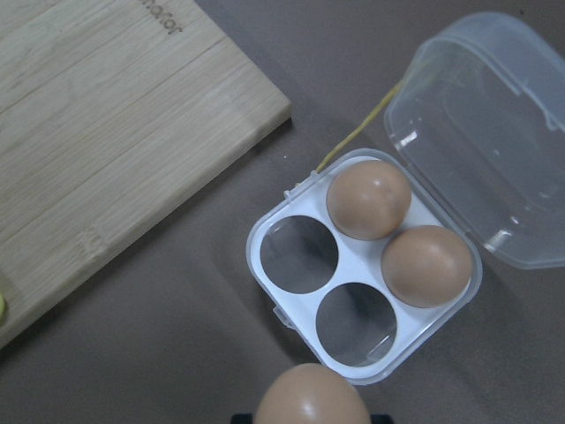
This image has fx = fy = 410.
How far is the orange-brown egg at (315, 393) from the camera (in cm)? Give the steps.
Physical size ≈ 3.2 cm
Edges: (265, 393), (357, 393)
Size in the image = 357 - 265 = 92 px
Depth = focal length · physical size / size in the image = 410 · 3.2 / 92 = 14.3 cm
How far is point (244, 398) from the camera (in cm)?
22.9
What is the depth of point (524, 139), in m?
0.185
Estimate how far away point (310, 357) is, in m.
0.235
